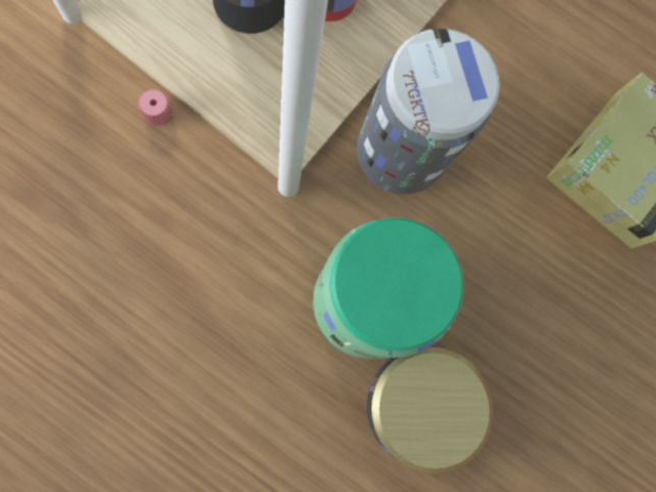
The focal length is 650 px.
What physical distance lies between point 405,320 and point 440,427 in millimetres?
115

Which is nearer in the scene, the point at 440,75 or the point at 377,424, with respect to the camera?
the point at 440,75

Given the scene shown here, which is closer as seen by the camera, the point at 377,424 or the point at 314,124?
the point at 377,424

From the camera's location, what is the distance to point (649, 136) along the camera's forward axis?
1.619 ft

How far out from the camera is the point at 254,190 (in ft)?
1.638

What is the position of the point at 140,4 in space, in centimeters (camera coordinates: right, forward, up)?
(-14.8, 51.2, 19.1)

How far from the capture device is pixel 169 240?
48.7 centimetres

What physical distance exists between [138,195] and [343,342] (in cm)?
19.9

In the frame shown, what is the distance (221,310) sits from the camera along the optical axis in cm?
48.1

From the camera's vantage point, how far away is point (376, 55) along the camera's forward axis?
521 mm

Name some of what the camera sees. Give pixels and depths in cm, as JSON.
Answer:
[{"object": "gear", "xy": [155, 108], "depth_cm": 48.1}, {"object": "box", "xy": [639, 162], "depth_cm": 48.9}, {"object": "can", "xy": [429, 410], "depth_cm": 44.6}, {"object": "jar", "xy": [388, 289], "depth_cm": 37.3}]

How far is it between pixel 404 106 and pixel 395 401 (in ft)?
0.654

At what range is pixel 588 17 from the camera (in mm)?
551

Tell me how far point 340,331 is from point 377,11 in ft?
0.926

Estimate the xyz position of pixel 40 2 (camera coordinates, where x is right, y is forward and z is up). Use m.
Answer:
(-0.229, 0.512, 0.194)

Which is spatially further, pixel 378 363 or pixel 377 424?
pixel 378 363

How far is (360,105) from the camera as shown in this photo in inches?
20.45

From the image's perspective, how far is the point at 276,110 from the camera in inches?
19.90
